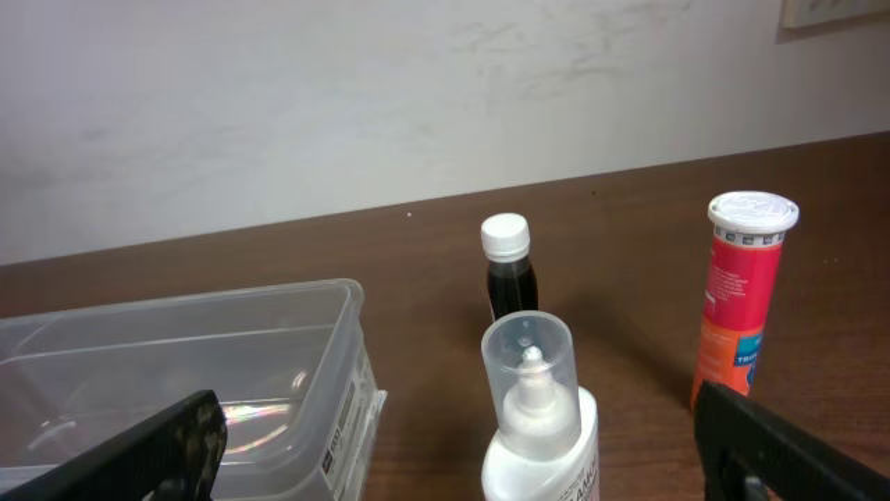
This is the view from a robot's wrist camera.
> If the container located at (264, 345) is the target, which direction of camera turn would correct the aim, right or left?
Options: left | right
left
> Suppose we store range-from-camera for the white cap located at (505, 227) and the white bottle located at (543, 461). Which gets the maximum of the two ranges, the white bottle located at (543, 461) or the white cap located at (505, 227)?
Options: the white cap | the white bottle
the white cap
